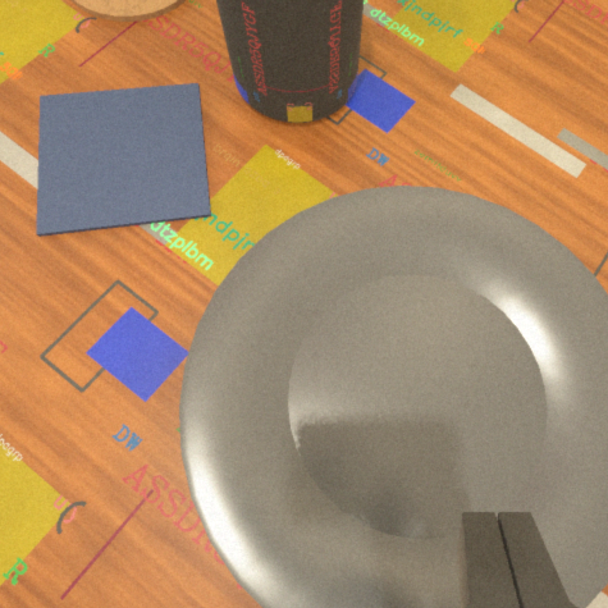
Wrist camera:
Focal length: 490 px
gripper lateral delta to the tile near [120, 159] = left: 16.9 centimetres
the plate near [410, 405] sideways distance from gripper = left: 1.2 centimetres
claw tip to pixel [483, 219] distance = 17.6 centimetres
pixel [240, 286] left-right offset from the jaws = left: 9.6 centimetres
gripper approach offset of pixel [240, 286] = 13.2 centimetres
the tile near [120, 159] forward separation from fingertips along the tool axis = 19.1 centimetres
